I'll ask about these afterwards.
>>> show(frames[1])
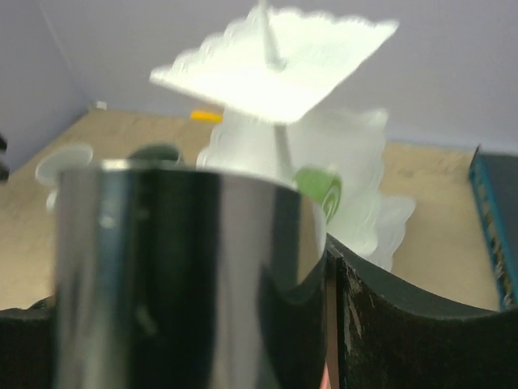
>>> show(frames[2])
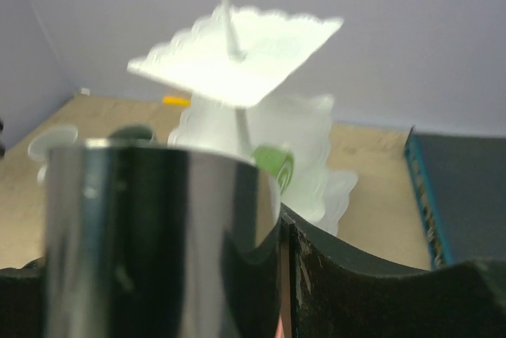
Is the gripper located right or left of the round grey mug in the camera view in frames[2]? right
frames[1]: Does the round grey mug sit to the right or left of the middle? left
